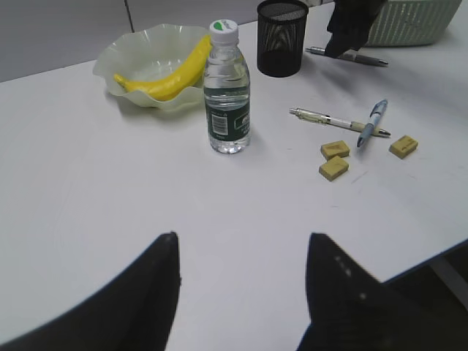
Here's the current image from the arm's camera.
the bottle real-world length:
6.7 inches
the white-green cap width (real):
1.2 inches
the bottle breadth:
2.1 inches
